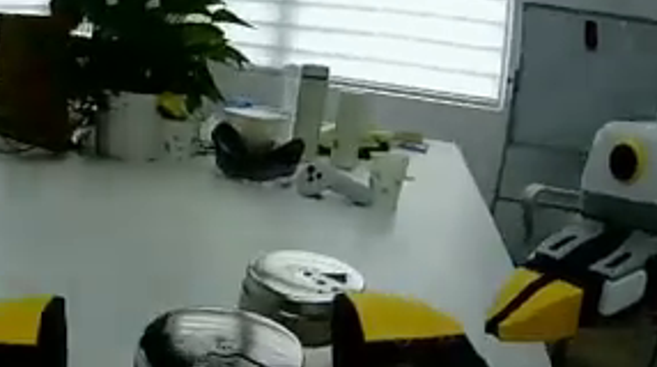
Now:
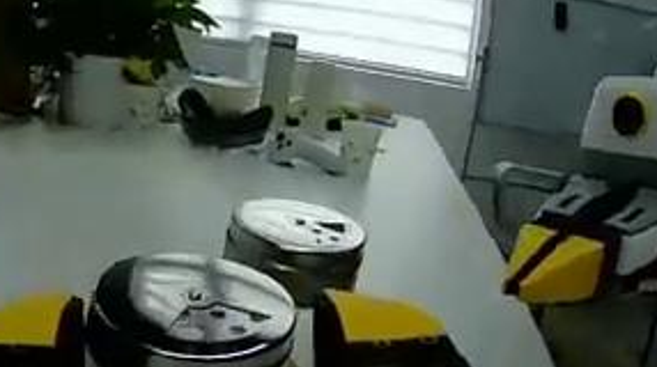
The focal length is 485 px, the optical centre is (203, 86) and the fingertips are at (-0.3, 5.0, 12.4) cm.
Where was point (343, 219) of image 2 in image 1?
[346, 268]
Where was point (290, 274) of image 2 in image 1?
[296, 321]
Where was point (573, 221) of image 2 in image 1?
[560, 264]
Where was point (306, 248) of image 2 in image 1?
[310, 299]
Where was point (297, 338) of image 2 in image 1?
out of view
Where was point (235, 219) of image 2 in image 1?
[250, 272]
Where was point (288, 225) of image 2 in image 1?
[296, 277]
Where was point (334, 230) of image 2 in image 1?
[336, 280]
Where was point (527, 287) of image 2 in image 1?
[506, 328]
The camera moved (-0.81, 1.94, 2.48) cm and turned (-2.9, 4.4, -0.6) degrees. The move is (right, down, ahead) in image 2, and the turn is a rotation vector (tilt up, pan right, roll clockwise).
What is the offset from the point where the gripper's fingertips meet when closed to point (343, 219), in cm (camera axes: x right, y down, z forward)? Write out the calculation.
Match in image 1: (346, 268)
Lens distortion: too large to triangulate
Estimated depth ≈ 18.5 cm
Right of the camera ≈ 5.6 cm
Down from the camera ≈ 5.4 cm
From the fingertips = (right, down, depth) - fingertips = (5.6, 5.4, 18.5) - (-0.3, 5.0, 12.4) = (5.9, 0.4, 6.1) cm
Between the fingers? no
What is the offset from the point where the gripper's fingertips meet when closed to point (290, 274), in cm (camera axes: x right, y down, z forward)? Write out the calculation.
Match in image 1: (296, 321)
Lens distortion: too large to triangulate
Estimated depth ≈ 15.3 cm
Right of the camera ≈ 2.9 cm
Down from the camera ≈ 6.3 cm
From the fingertips = (right, down, depth) - fingertips = (2.9, 6.3, 15.3) - (-0.3, 5.0, 12.4) = (3.2, 1.3, 2.9) cm
Between the fingers? no
